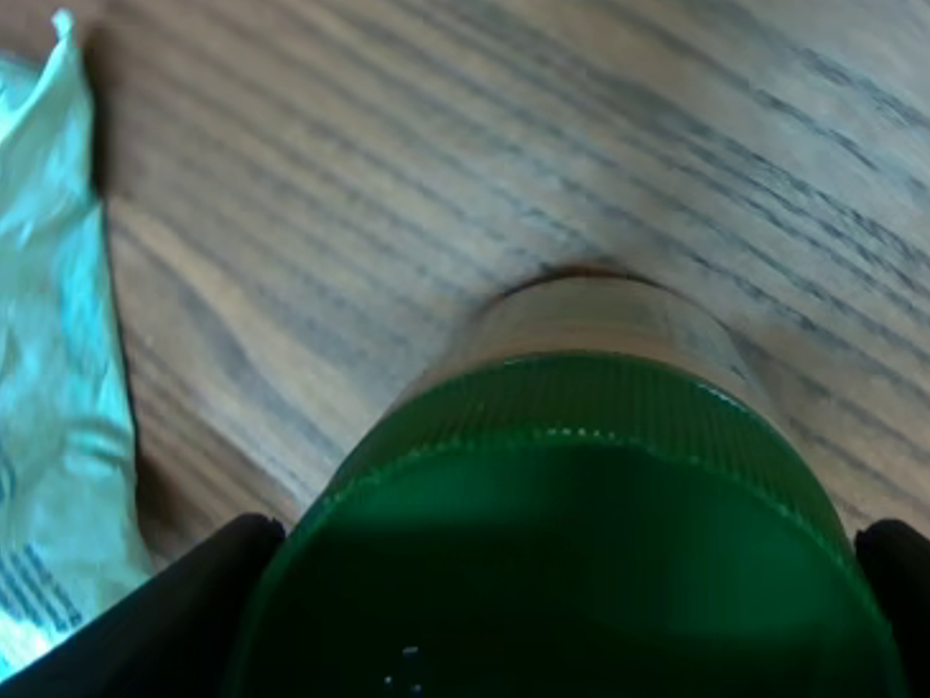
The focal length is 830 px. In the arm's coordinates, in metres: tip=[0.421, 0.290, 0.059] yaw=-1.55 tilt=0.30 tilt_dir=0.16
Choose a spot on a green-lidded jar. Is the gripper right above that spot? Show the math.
Green-lidded jar: pixel (566, 554)
Going straight down, the gripper lands at: (594, 398)
Gap right in the image ≈ 0.000 m
Gap up in the image ≈ 0.012 m, after correcting for the viewing angle (in raw pixels, the point is below the landing spot)
Image right, in the arm's axes = (cos(yaw), sin(yaw)) = (cos(-1.55), sin(-1.55)) = (0.021, -1.000)
Image up, in the arm's axes = (-sin(yaw), cos(yaw)) = (1.000, 0.021)
Move = gap right × image right + gap up × image up = 0.000 × (0.021, -1.000) + 0.012 × (1.000, 0.021) = (0.012, 0.000) m
Target = tip + move = (0.421, 0.290) + (0.012, 0.000) = (0.433, 0.290) m
Distance to move = √(0.012² + 0.000²) = 0.012 m
Lined up (within 0.02 m)? 0.012 < 0.02, so yes
